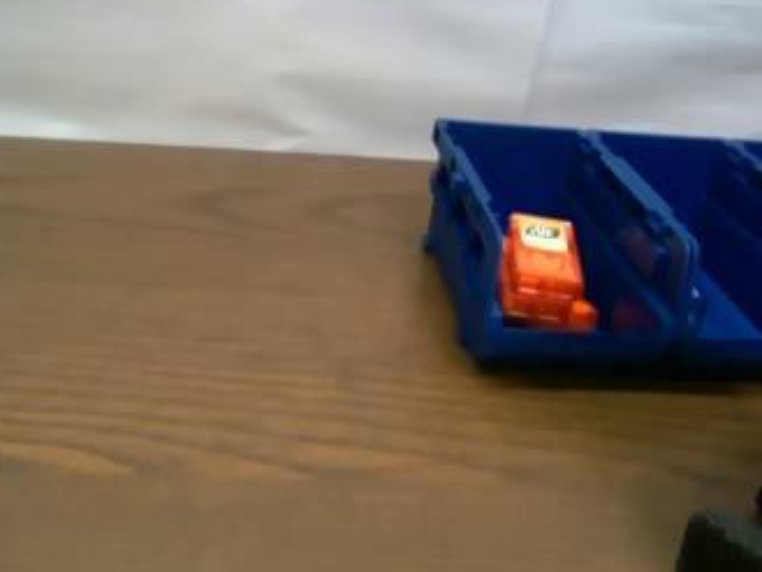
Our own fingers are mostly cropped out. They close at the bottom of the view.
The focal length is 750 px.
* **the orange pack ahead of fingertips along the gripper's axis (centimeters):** 30
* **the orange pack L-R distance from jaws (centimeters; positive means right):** 11
